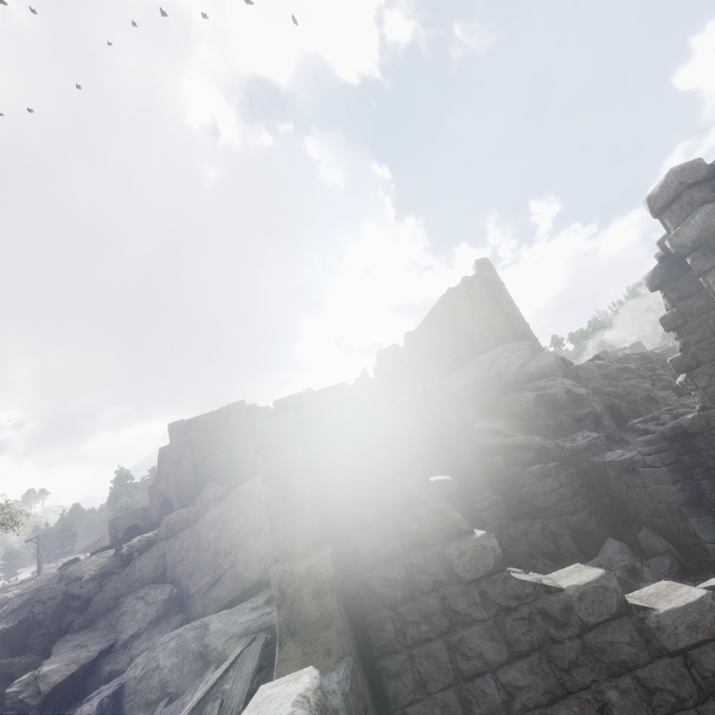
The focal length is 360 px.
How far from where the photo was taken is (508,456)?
1738 cm

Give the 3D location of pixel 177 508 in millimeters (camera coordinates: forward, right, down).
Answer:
(40125, -20251, 16990)

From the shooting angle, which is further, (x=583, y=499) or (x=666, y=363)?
(x=666, y=363)

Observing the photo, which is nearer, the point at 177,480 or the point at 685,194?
the point at 685,194

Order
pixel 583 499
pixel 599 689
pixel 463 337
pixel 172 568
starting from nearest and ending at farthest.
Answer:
pixel 599 689, pixel 583 499, pixel 172 568, pixel 463 337

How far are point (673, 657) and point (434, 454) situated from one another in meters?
10.5

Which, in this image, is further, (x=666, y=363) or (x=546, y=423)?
(x=666, y=363)

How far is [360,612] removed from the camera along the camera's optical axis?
176 inches

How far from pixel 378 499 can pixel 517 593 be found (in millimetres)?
2029

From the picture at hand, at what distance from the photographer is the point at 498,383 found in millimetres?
21438

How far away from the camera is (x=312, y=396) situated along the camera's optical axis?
552 cm

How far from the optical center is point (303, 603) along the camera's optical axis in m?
4.02

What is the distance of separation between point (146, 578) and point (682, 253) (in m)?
26.6

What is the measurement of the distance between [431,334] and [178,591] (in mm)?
24587

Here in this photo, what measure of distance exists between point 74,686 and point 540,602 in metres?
20.6

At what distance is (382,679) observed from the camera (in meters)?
4.22

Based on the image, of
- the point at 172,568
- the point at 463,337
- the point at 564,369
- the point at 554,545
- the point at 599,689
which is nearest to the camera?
the point at 599,689

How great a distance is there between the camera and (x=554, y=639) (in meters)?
4.27

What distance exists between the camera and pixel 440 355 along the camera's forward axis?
99.2 feet

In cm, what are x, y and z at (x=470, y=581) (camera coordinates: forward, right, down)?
(451, 143, 282)

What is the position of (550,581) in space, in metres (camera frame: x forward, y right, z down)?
(4.71, 2.54, 2.95)

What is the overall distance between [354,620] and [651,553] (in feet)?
38.2

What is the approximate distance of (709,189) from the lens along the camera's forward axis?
6.27 m
